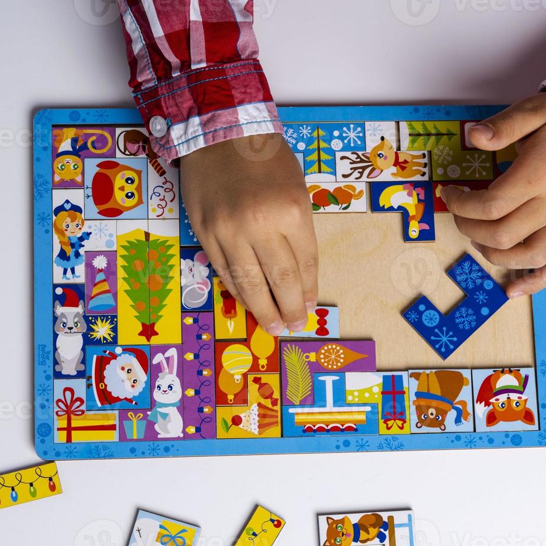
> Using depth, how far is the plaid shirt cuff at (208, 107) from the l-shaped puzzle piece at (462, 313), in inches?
About 7.6 in.
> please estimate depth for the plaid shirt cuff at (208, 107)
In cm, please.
About 38.2 cm.
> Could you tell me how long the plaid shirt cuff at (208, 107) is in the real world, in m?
About 0.070 m.
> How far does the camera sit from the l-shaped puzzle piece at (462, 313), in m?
About 0.435 m.
